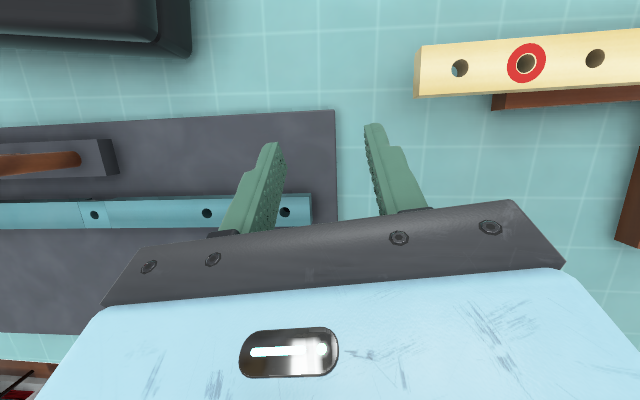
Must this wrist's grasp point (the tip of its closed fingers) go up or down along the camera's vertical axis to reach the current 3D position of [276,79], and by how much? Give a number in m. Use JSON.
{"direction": "up", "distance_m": 0.080}

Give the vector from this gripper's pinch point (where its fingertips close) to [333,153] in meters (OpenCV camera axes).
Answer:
(0.011, -0.013, 0.084)

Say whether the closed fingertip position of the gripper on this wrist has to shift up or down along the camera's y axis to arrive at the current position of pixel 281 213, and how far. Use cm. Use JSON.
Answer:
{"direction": "down", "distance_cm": 4.6}

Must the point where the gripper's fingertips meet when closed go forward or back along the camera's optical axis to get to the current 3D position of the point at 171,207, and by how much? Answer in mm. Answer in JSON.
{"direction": "forward", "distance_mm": 96}

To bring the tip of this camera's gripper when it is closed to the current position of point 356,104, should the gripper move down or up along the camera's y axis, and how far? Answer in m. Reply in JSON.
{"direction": "up", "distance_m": 0.057}

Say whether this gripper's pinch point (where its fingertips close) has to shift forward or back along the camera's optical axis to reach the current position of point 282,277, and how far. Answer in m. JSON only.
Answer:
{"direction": "back", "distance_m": 0.091}

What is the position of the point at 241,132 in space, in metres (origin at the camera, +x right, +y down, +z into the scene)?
(-0.076, -0.066, 0.235)

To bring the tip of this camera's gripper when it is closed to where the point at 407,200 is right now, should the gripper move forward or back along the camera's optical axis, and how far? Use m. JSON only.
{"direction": "back", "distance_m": 0.064}

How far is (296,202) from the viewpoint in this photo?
23.2cm

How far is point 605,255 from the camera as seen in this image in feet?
0.795

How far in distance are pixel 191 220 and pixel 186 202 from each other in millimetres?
19

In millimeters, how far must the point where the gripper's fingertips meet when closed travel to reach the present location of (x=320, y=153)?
86

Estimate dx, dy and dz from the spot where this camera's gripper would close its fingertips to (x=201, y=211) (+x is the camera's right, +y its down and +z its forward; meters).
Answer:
(-0.121, 0.044, 0.094)

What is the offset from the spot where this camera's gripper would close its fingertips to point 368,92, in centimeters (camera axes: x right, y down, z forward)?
(4.3, -6.6, 7.2)

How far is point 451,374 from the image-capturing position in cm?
3.8

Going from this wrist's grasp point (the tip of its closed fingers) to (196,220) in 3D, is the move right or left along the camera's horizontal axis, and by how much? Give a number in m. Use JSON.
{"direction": "left", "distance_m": 0.128}

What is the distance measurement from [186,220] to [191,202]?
0.83 inches

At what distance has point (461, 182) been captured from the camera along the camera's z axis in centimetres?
23.6

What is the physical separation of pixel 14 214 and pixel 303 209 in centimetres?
31.9

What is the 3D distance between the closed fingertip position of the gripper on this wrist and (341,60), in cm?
11.6
